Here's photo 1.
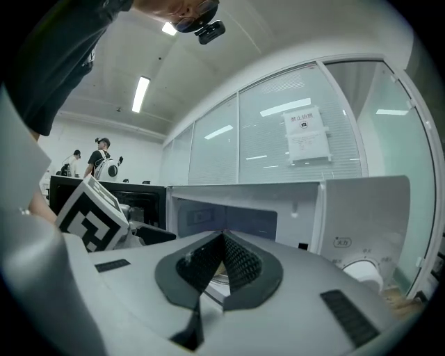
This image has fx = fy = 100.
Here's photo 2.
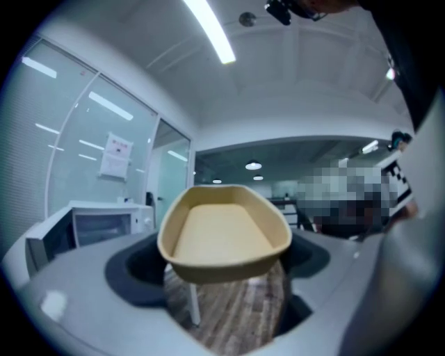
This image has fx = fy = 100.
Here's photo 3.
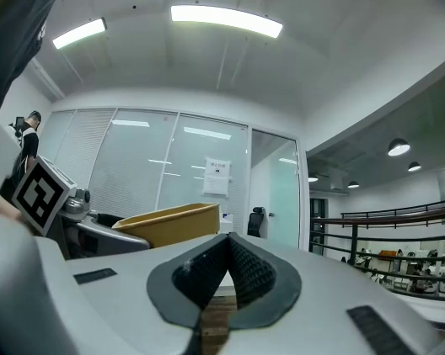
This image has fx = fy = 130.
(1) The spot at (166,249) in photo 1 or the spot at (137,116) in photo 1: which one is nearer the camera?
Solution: I'd say the spot at (166,249) in photo 1.
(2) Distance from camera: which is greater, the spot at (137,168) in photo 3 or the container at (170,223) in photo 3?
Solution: It's the spot at (137,168) in photo 3.
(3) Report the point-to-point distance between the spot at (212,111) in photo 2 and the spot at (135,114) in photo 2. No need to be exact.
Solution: approx 1.8 m
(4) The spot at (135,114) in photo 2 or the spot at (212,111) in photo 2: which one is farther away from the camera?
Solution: The spot at (212,111) in photo 2 is further away.
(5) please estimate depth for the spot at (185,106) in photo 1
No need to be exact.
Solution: Somewhere near 2.5 m.
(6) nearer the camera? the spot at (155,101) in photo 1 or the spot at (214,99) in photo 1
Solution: The spot at (214,99) in photo 1 is nearer.
